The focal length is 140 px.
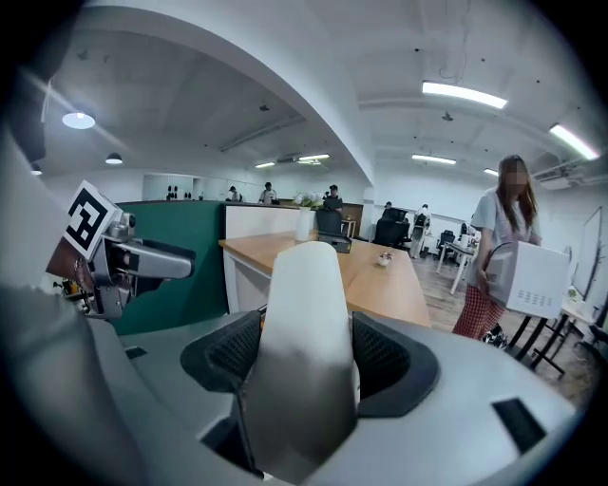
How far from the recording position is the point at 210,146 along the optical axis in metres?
4.838

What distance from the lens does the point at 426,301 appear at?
1.577 meters

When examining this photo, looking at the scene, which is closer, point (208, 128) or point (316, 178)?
point (208, 128)

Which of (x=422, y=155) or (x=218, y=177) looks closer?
(x=422, y=155)

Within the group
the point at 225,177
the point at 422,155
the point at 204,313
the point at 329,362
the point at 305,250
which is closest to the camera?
the point at 329,362

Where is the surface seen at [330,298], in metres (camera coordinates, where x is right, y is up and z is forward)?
(0.017, -0.037, 0.092)

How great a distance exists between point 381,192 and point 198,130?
6.796 meters

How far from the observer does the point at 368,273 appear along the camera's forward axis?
580 millimetres

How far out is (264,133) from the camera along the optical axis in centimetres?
385.9

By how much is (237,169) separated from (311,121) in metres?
6.022

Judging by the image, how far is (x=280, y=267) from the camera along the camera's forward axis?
0.376 ft

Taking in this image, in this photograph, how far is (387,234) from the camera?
1.719 metres

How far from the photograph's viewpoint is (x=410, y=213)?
166.15 inches

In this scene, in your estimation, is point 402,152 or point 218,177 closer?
point 402,152

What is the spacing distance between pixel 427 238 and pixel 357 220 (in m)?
2.602

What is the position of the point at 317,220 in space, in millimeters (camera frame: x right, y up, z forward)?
(145, 263, 1674)

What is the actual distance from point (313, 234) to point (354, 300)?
878 millimetres

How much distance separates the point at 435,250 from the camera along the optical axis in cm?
386.8

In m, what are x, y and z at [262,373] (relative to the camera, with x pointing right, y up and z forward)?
(-0.025, -0.076, 0.065)

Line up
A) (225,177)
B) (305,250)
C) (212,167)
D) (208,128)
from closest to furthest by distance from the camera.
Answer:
(305,250)
(208,128)
(212,167)
(225,177)

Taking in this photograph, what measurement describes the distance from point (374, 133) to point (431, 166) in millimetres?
2316

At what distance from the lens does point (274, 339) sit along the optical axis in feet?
0.257

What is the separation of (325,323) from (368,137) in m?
4.600
